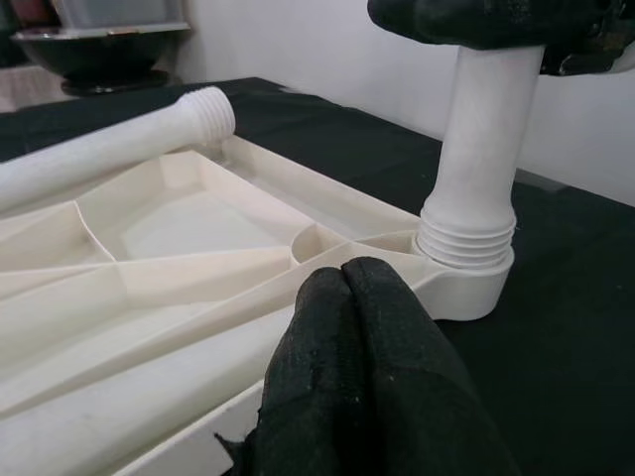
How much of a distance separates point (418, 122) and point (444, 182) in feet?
1.283

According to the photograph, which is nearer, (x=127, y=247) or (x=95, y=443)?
(x=95, y=443)

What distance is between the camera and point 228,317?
0.643 ft

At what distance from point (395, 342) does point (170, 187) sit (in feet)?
1.105

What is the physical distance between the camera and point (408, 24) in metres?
0.173

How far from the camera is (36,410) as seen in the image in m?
0.134

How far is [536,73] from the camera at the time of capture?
17.8cm

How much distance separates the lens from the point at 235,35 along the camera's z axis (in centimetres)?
85.0

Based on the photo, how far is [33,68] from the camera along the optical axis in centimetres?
103.6

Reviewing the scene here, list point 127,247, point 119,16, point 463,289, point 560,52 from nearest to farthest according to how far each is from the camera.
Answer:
point 560,52
point 463,289
point 127,247
point 119,16

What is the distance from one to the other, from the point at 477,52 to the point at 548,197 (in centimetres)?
24.7

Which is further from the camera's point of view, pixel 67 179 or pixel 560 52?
pixel 67 179

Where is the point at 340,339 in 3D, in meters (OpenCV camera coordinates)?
(0.003, 0.017, 0.066)

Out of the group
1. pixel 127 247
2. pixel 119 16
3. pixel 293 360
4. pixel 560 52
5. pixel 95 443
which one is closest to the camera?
pixel 293 360

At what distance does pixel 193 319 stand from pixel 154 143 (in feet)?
0.731

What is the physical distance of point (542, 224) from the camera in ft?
1.091

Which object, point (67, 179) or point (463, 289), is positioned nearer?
point (463, 289)

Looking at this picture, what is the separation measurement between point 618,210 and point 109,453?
1.331ft

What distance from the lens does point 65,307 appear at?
0.215m

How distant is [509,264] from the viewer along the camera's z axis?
0.739 ft

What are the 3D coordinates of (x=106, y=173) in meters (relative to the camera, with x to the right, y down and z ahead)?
(-0.181, -0.052, 0.334)

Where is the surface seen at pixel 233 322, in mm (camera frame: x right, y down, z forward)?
(-44, 42, 197)

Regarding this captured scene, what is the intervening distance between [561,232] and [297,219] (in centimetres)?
21.0
